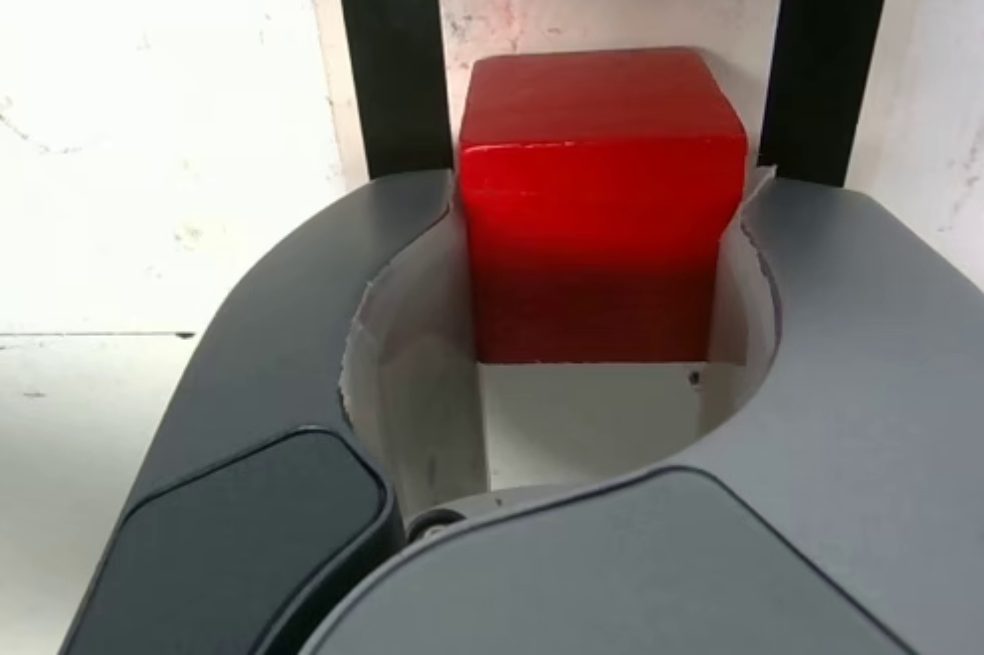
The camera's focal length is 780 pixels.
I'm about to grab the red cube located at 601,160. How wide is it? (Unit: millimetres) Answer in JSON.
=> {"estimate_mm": 38}
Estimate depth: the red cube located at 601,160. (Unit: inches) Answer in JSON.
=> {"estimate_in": 4.2}
